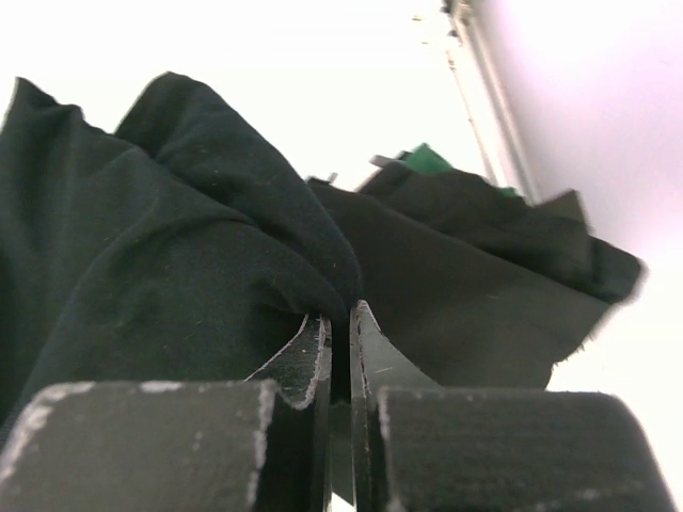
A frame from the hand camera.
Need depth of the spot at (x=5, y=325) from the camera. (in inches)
7.0 inches, roughly.
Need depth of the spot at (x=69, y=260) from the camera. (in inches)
6.7 inches, roughly.
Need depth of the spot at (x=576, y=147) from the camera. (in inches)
14.6 inches, roughly.
